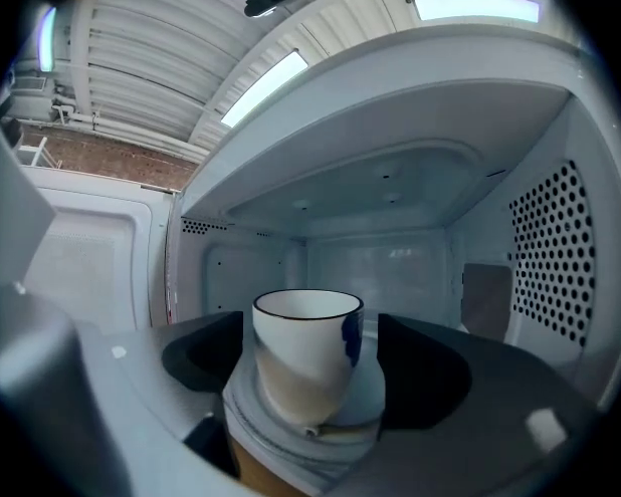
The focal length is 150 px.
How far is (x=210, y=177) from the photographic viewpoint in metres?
0.11

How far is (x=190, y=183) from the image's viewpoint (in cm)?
13.5

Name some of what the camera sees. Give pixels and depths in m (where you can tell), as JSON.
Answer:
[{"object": "glass turntable", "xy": [374, 397]}, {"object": "white cup", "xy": [305, 351], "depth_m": 0.056}]

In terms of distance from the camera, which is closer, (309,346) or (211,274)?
(309,346)

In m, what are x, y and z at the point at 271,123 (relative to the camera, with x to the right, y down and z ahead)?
(-0.021, -0.068, 0.067)

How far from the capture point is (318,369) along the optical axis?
0.184ft

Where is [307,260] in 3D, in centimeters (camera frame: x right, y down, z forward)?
(-0.6, 3.1, 38.2)

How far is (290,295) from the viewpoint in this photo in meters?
0.10

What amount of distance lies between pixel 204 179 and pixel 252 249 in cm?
16.2

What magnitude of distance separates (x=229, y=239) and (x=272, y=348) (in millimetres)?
209

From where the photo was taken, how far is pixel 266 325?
61mm

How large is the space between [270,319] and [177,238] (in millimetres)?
186

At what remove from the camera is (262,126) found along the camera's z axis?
2.78 inches

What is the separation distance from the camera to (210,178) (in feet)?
0.35

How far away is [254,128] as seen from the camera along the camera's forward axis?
74 millimetres

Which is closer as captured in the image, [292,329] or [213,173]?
[292,329]

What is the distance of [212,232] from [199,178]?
3.87 inches

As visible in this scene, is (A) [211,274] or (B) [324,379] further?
(A) [211,274]
